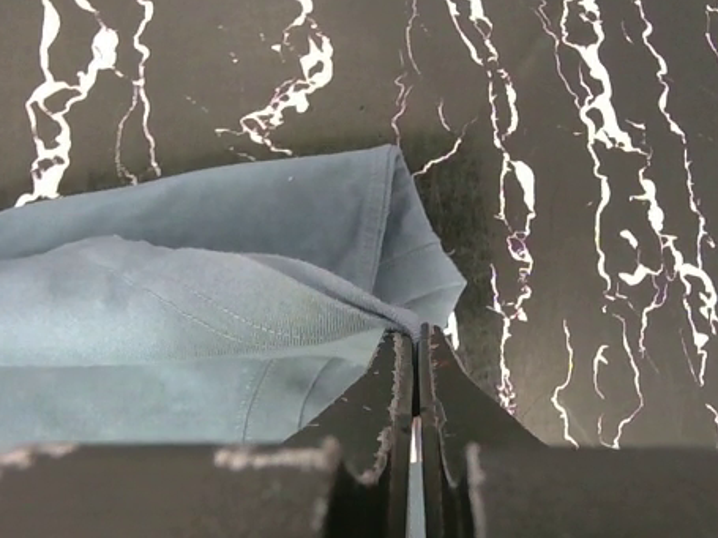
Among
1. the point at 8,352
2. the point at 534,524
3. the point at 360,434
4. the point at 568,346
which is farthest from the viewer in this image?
the point at 568,346

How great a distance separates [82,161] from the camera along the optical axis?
1.046 feet

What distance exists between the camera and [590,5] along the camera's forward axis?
330 millimetres

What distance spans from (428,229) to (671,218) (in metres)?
0.14

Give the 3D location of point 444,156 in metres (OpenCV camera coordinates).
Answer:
(0.045, -0.059, 0.323)

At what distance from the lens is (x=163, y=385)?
308 mm

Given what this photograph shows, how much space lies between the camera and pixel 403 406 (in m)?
0.10

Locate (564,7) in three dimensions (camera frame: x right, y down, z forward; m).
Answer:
(0.114, -0.146, 0.330)

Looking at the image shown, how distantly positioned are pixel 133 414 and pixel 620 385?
0.25 m

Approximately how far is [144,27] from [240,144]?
7.8 cm

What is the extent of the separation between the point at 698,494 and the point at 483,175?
0.30 metres

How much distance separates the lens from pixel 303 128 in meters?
0.32

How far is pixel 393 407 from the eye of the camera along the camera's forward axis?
94 millimetres

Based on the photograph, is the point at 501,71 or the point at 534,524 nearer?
the point at 534,524

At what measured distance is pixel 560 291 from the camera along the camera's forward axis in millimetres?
319

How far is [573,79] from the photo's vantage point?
0.33 m

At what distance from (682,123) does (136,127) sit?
29.2 centimetres

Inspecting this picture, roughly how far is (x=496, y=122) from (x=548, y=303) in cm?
10.1

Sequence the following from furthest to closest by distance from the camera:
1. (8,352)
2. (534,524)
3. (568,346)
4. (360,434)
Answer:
(568,346) → (8,352) → (360,434) → (534,524)

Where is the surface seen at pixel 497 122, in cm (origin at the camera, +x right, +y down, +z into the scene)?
(7.5, -7.9, 32.5)

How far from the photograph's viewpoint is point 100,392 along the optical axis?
0.31 meters

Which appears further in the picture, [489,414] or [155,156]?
[155,156]

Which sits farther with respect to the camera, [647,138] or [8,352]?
[647,138]
